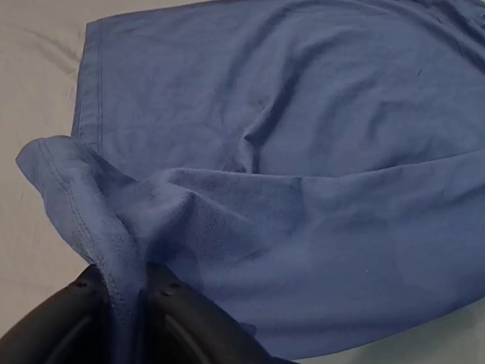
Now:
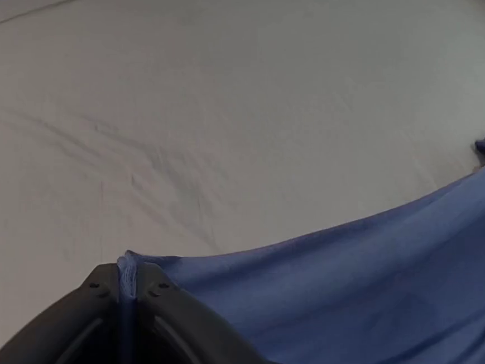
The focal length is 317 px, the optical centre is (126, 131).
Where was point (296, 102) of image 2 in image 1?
[298, 13]
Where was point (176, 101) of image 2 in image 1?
[166, 7]
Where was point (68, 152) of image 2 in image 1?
[46, 53]
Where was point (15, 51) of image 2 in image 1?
out of view
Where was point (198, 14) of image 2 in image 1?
out of view
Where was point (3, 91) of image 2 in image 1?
out of view
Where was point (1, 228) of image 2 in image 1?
out of view
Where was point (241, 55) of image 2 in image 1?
out of view
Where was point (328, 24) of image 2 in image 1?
out of view
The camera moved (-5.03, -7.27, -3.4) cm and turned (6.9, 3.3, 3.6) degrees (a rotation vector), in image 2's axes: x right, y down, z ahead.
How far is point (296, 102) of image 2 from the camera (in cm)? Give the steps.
Match in image 1: (298, 13)
Lens distortion: too large to triangulate
Estimated depth ~ 38.8 cm
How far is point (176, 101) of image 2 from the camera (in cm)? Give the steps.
Match in image 1: (166, 7)
Lens distortion: too large to triangulate
Estimated depth ~ 44.3 cm
